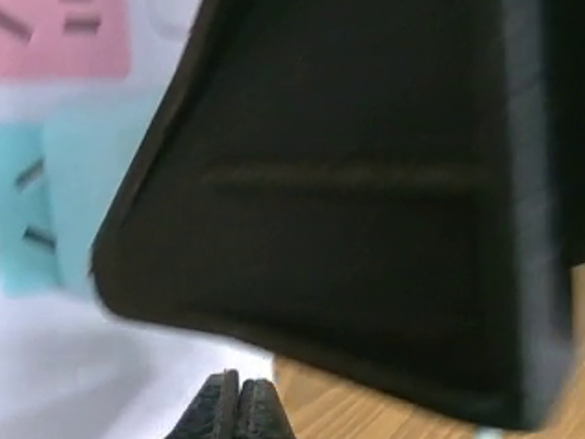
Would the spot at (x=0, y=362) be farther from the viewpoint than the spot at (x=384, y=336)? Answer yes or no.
yes
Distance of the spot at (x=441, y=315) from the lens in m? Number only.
0.078
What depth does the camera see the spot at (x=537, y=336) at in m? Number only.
0.065
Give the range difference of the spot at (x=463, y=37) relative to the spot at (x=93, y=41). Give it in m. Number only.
-0.081
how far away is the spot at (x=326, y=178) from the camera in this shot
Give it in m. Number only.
0.084
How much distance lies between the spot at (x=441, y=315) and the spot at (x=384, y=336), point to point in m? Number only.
0.008
